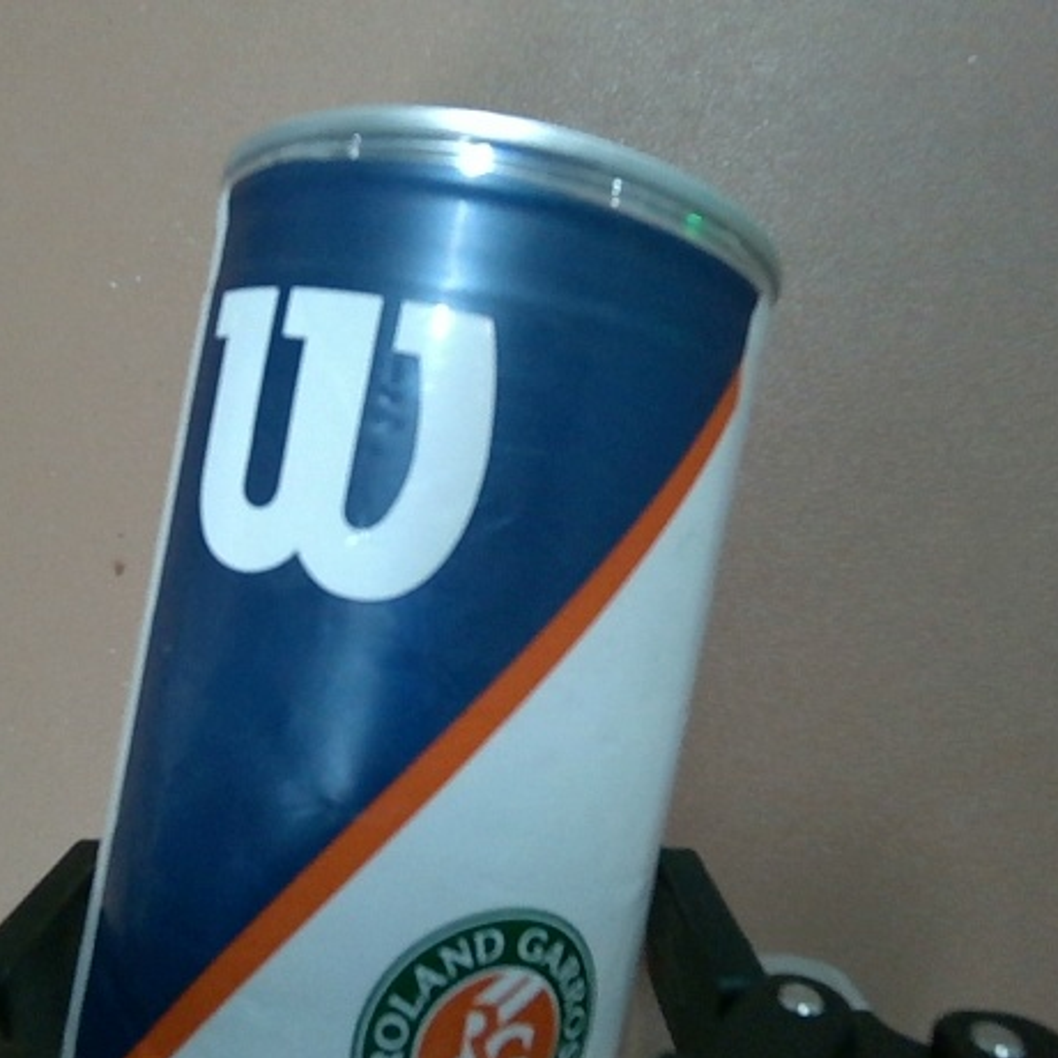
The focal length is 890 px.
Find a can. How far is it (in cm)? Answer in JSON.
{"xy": [426, 668], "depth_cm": 9.2}
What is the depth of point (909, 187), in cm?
14.9
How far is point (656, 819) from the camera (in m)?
0.11
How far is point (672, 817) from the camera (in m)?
0.15
